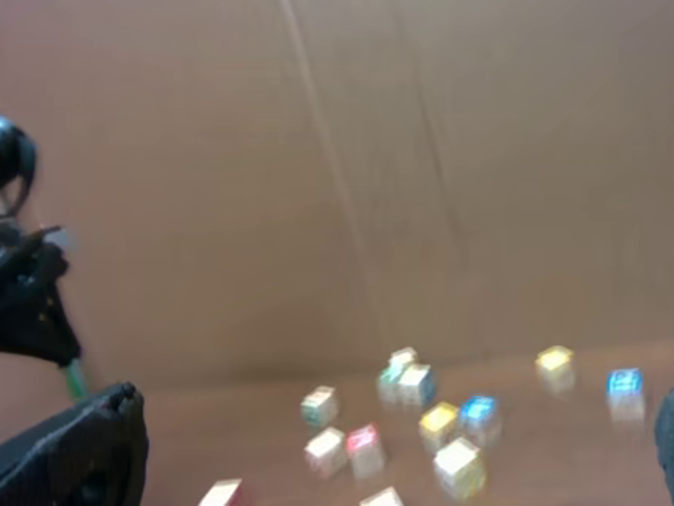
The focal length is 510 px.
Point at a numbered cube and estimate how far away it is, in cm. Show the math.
Position in the image: (437, 428)
Endpoints: (423, 437), (458, 413)
Size in pixels = √((458 − 423)² + (437 − 413)²) = 42 px
Physical size ≈ 4.1 cm
Distance = focal length × physical size ÷ size in pixels = 510 × 4.1 ÷ 42 = 49.8 cm
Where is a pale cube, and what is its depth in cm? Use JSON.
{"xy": [366, 456], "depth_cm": 49.7}
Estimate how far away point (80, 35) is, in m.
0.749
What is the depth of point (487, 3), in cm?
55.7
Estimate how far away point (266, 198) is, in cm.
71.6
